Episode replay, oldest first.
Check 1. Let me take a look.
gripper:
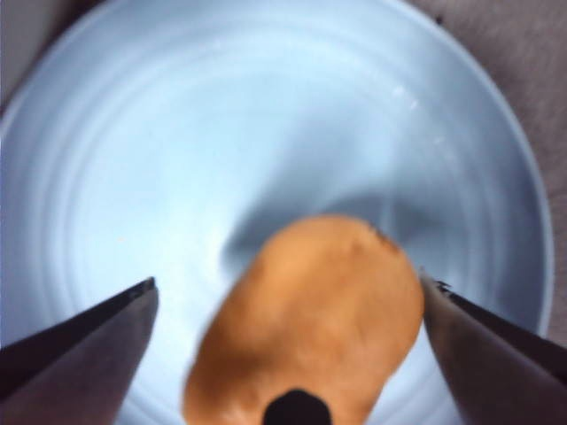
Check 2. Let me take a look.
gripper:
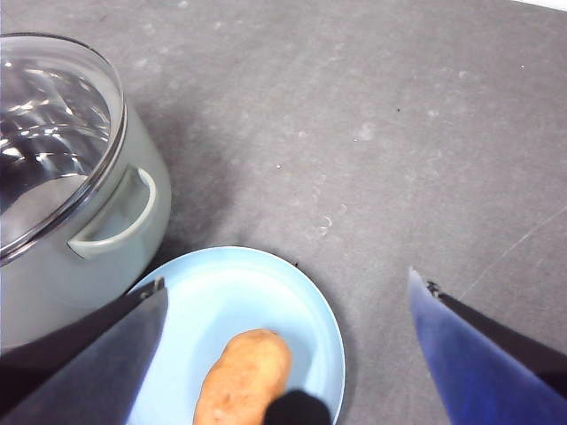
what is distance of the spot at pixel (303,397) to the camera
32 centimetres

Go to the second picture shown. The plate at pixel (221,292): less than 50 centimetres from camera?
yes

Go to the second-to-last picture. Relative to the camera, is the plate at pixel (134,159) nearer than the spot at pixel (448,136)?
no

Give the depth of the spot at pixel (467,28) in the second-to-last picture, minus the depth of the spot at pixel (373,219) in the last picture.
-26 centimetres

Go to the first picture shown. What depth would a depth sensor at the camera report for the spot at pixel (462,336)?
9 centimetres

